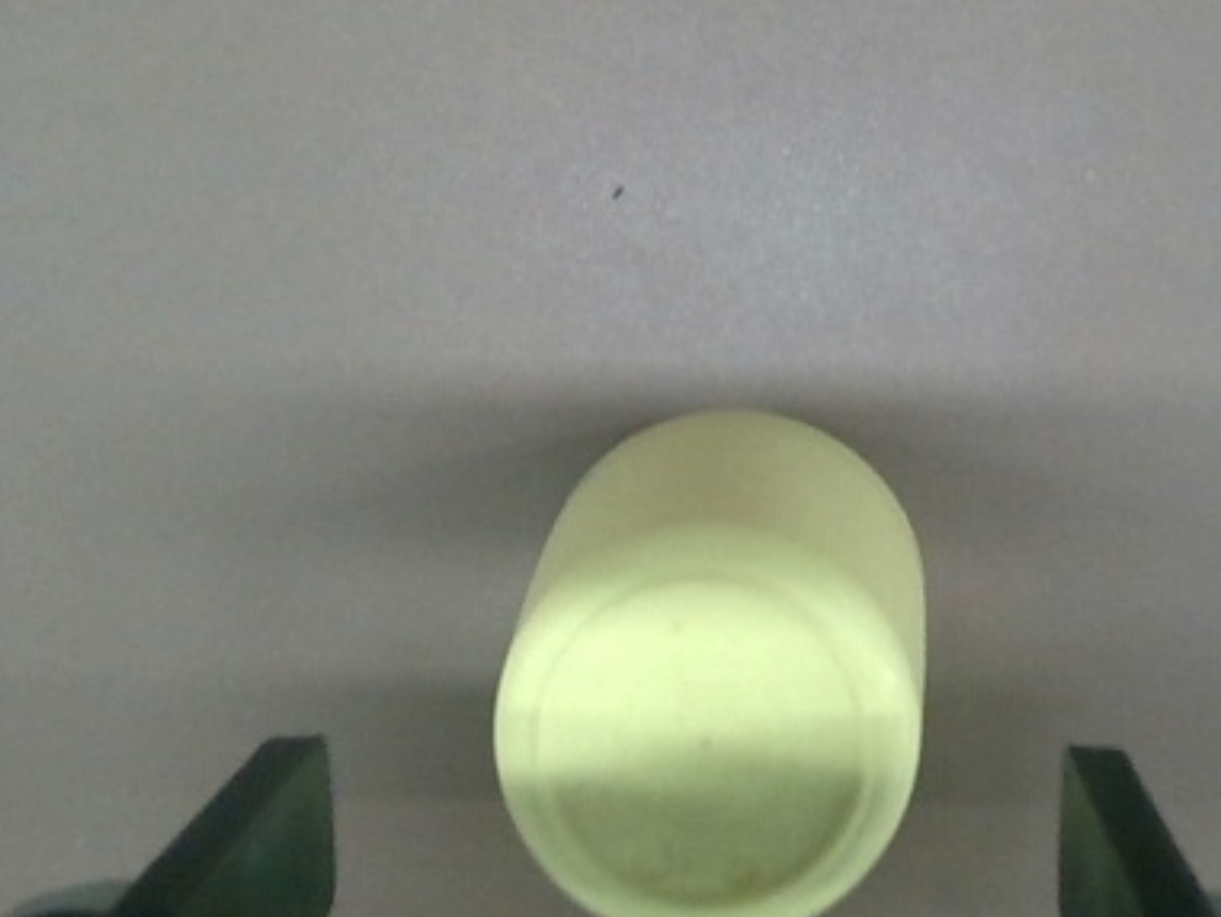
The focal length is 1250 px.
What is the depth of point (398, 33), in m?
0.243
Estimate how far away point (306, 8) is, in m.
0.242
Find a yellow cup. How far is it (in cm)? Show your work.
Pixel: (713, 671)
Edges: (504, 678), (921, 678)
Size in the image = 921 - 504 = 417 px
Actual size ≈ 5.5 cm
Depth = focal length · actual size / size in the image = 1250 · 5.5 / 417 = 16.5 cm
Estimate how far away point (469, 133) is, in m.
0.243
